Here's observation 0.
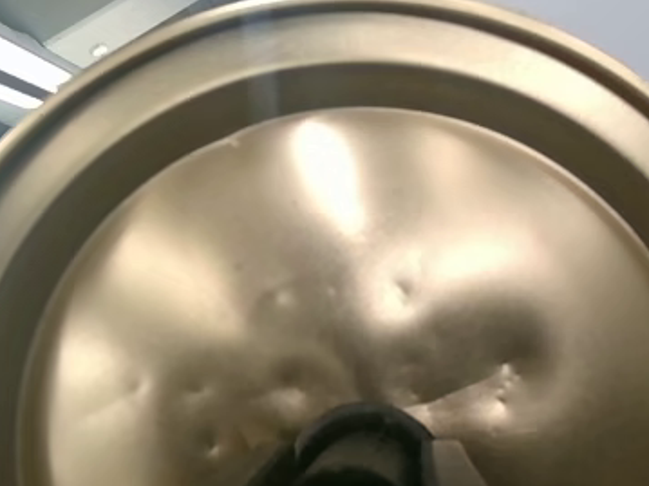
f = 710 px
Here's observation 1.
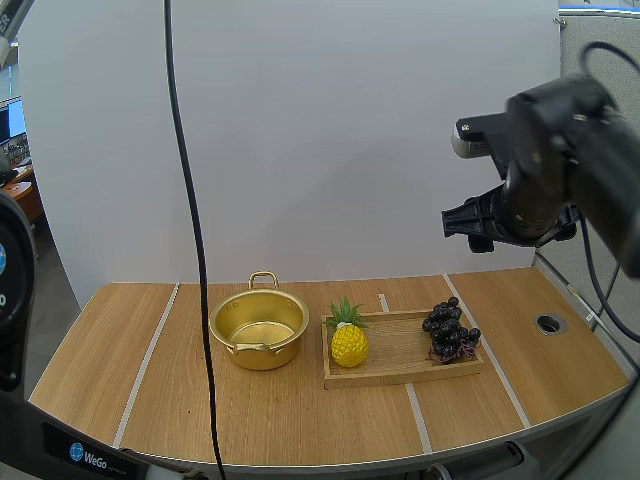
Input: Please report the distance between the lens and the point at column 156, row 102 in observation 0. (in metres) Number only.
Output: 0.156
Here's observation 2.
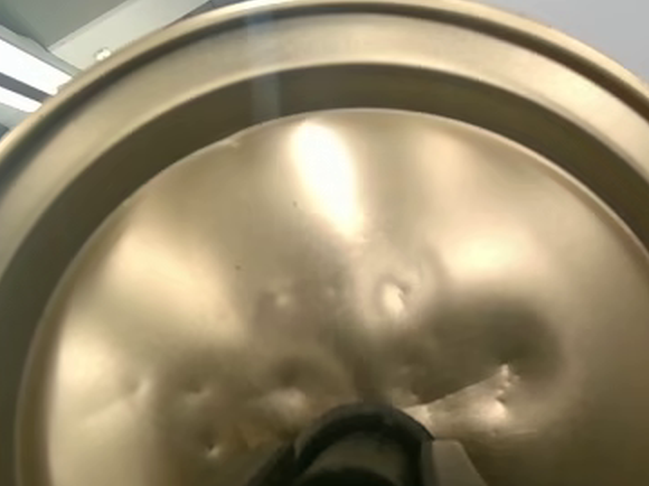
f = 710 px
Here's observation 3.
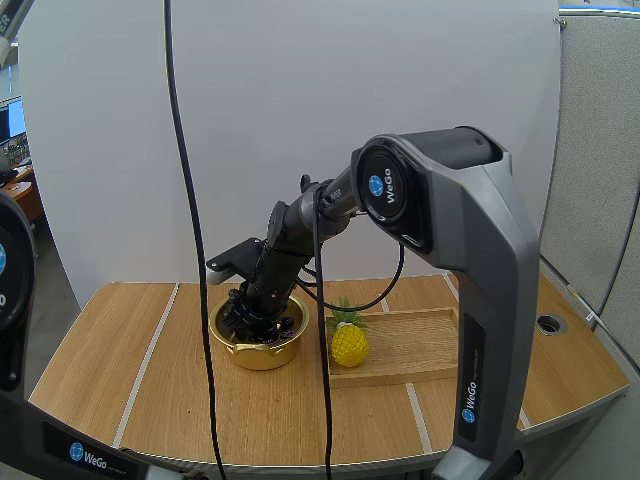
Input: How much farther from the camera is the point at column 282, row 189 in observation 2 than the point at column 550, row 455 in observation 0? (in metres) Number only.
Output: 0.024
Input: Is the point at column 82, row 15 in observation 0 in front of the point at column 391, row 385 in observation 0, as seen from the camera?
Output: No
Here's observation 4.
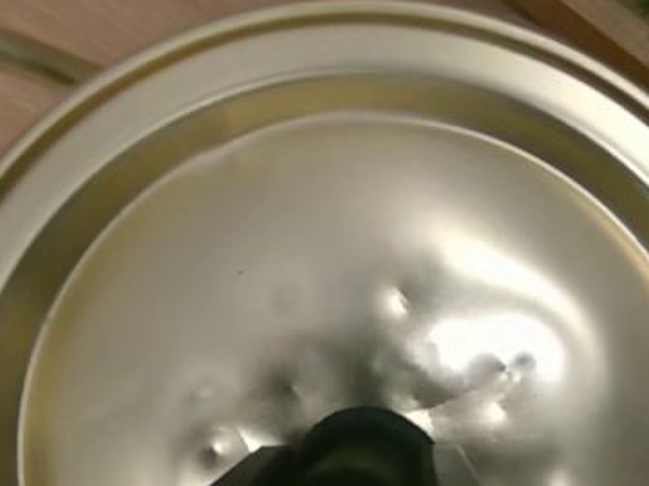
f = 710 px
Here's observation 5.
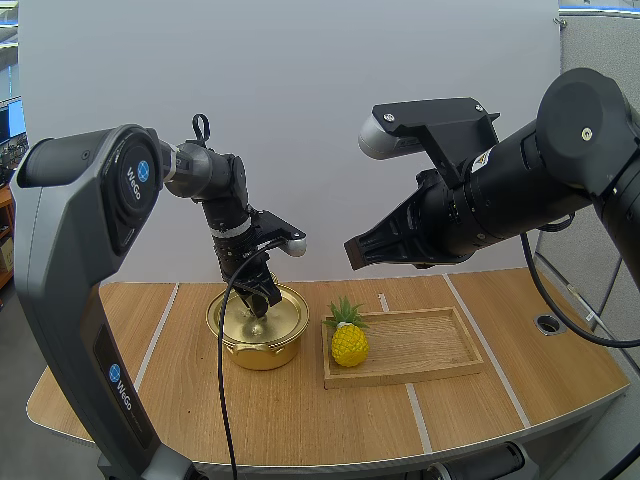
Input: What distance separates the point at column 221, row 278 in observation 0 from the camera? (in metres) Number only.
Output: 0.155
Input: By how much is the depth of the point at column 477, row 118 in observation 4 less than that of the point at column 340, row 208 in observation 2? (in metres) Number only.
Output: 0.036
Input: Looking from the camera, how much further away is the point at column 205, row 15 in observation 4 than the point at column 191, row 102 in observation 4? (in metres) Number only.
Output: 0.076
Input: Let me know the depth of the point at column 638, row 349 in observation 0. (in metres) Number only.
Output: 0.142
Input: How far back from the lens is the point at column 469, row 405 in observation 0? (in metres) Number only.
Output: 0.146
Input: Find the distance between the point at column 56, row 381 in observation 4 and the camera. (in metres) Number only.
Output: 0.145
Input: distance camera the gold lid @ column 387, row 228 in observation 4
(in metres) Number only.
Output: 0.136
